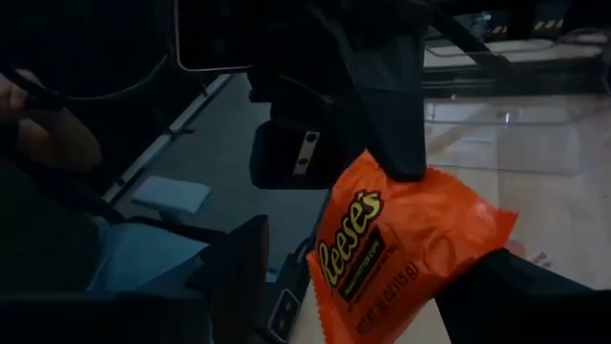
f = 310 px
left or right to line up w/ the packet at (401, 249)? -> right
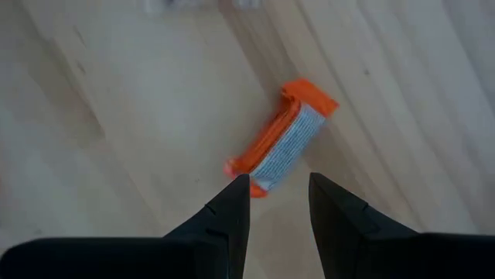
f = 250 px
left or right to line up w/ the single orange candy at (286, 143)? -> right
